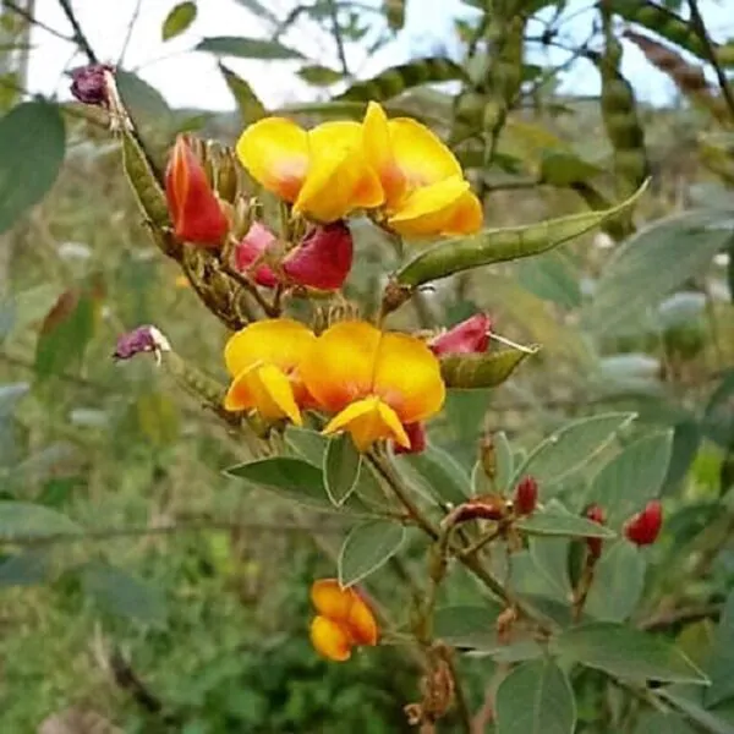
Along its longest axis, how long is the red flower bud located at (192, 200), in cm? Around 2 centimetres, longest side.
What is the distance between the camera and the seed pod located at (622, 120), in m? 0.59 metres, roughly.
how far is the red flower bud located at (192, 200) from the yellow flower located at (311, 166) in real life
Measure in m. Close to 0.02 metres.
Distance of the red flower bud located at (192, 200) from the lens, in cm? 41 centimetres from the camera.
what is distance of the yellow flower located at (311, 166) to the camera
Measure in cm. I'd say 41 centimetres.
